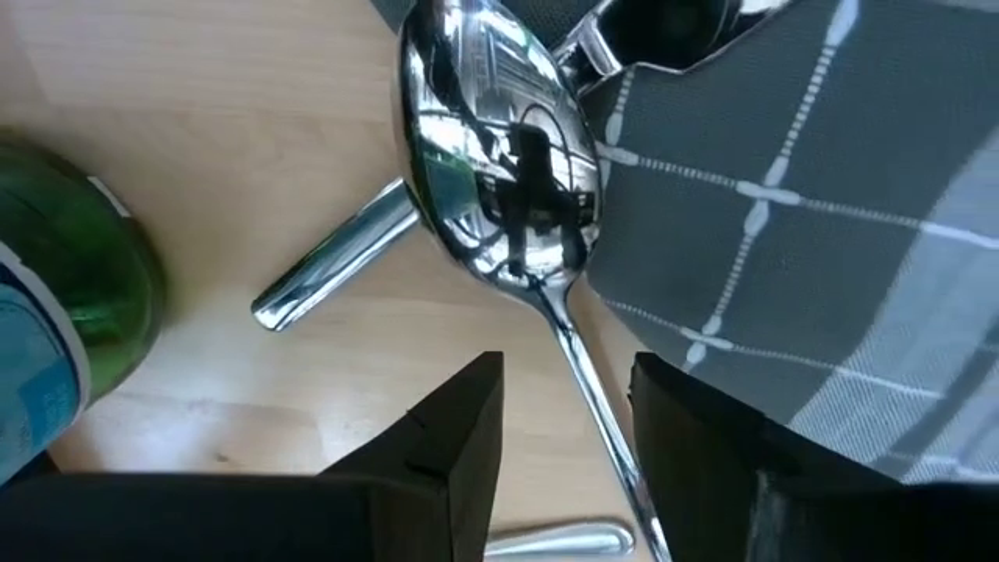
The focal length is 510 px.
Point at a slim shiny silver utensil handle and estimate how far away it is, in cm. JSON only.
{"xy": [383, 220], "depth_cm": 11.7}
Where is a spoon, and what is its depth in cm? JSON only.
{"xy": [667, 36], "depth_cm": 8.7}
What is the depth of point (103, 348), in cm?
12.0
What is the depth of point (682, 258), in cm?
10.6
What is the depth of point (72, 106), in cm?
11.2
